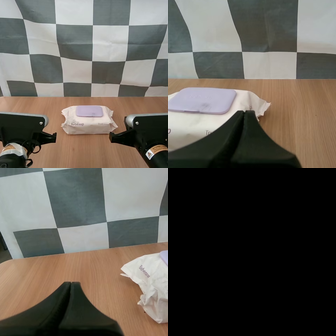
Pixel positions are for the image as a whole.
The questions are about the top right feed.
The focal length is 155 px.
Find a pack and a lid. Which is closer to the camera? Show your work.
Pack: at (195, 122), depth ≈ 22.8 cm
Lid: at (201, 100), depth ≈ 25.6 cm
Compare the depths: 22.8 < 25.6
Closer to the camera: pack
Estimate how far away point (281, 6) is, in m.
0.34
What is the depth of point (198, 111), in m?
0.24
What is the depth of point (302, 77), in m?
0.45
